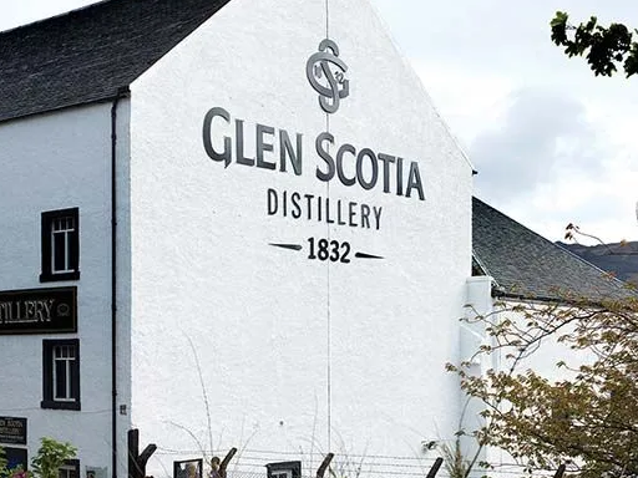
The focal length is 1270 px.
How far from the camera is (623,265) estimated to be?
64.9 meters

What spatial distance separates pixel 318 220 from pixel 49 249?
5.88m

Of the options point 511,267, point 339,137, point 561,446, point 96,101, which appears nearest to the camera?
point 561,446

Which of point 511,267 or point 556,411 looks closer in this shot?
point 556,411

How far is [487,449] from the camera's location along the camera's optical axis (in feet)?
100

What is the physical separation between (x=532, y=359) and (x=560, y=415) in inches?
597

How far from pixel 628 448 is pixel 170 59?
1226 cm

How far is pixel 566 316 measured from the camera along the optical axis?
16472 mm

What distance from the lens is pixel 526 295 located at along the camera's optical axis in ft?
104

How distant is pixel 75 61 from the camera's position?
26.7 meters

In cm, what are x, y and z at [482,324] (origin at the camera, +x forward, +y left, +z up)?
(3082, -397, -207)

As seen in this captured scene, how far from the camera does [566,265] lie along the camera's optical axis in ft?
119

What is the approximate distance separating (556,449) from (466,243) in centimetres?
1475

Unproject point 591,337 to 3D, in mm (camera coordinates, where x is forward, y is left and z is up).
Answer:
(16523, -3537, -1286)

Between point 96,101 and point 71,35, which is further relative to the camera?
point 71,35

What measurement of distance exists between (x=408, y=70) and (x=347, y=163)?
3.27 m

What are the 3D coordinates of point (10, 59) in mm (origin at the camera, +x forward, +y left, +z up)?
(29428, 7174, 4189)

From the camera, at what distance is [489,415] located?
63.3 ft

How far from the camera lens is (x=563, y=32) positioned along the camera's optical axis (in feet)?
28.9

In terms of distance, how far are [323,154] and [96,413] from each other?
305 inches

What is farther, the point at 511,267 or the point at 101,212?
the point at 511,267

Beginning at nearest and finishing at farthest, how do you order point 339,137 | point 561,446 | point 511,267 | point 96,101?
point 561,446 → point 96,101 → point 339,137 → point 511,267

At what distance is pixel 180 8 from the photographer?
88.3 feet
